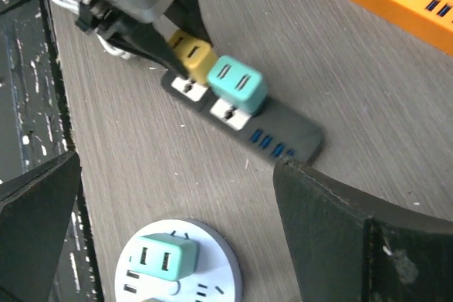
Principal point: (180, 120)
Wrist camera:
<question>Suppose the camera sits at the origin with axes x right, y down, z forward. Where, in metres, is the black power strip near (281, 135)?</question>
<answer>(0.089, 0.013, 0.293)</answer>
